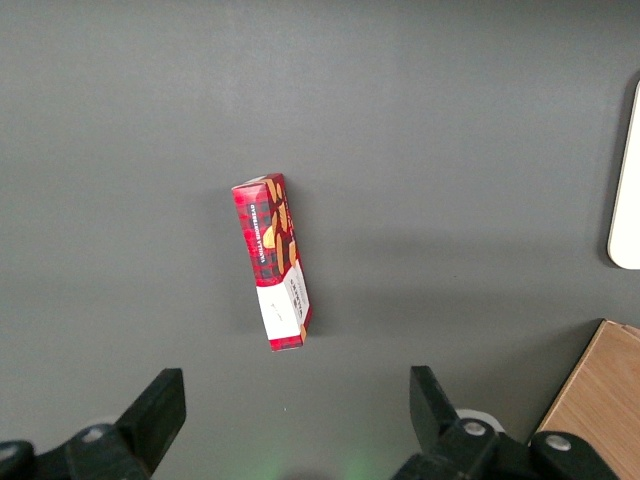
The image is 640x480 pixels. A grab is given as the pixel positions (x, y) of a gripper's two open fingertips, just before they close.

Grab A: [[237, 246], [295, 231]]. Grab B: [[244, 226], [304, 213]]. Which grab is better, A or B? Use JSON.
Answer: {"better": "A", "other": "off_balance"}

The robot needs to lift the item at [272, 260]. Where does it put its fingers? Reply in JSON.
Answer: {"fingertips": [[245, 281], [299, 245]]}

